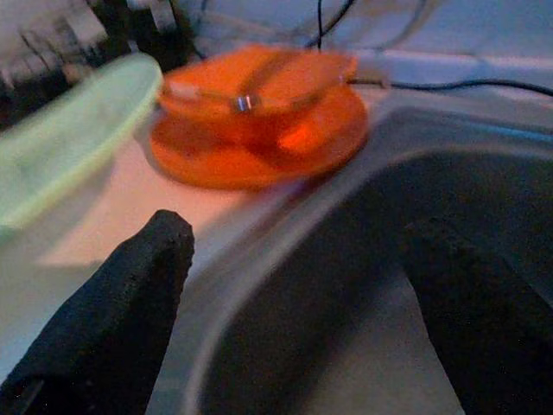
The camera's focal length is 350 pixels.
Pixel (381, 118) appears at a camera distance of 35.7 cm.
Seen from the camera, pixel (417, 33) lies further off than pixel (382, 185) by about 8.3 cm.
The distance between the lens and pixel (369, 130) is 34.2 cm.
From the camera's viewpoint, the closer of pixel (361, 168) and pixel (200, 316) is pixel (200, 316).
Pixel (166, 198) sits 29.2 cm from the camera.
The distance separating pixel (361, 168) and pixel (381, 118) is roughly 9.1 cm.
